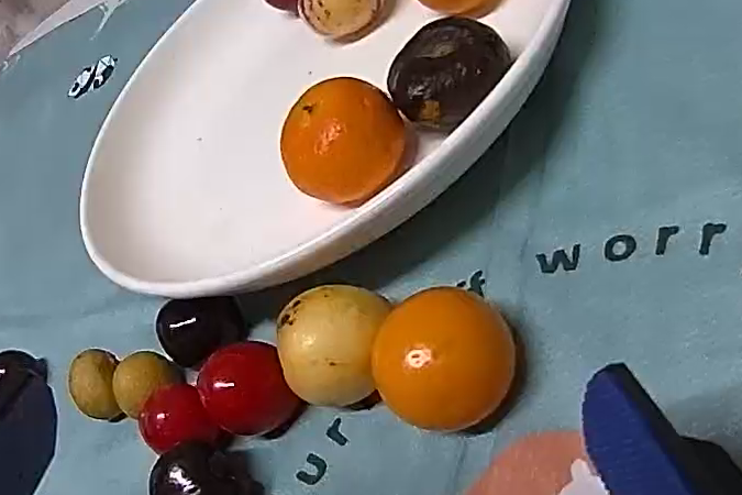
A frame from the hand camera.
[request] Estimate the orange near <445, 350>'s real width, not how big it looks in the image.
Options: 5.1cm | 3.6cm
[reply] 3.6cm
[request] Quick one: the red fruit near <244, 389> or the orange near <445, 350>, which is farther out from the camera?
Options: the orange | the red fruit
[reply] the red fruit
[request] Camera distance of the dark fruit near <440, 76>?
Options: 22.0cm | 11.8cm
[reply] 22.0cm
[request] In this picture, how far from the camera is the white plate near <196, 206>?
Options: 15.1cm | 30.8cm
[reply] 30.8cm
